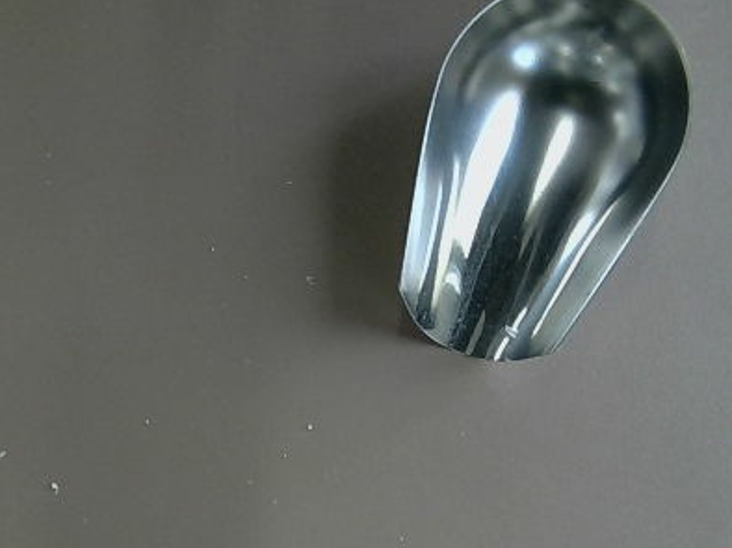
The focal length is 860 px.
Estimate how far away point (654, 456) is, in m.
0.371
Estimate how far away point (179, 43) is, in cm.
37.7
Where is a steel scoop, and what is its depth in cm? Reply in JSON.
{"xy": [556, 129], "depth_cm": 35.2}
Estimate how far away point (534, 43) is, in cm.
34.2
